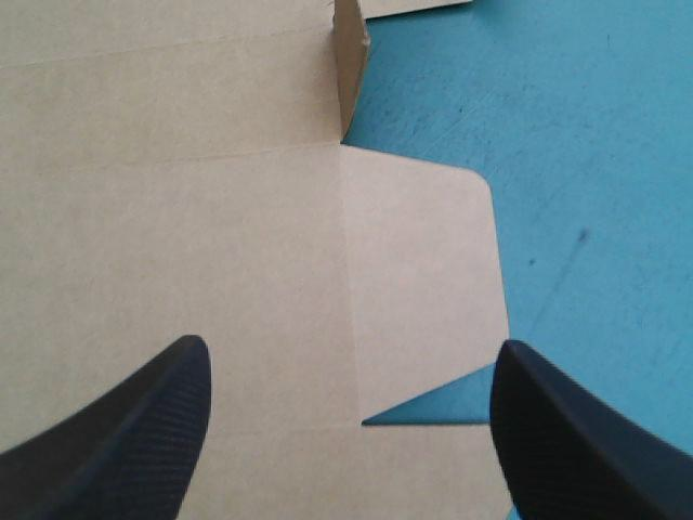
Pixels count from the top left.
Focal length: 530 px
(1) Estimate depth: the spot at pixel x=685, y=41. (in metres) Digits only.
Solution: 0.381
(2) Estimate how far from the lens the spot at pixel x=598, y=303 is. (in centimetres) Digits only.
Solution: 34.6
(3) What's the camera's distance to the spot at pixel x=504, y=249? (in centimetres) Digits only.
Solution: 35.9
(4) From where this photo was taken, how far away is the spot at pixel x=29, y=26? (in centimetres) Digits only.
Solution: 42.6
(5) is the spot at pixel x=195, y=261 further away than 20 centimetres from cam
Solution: Yes
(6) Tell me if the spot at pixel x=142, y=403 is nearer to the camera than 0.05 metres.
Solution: No
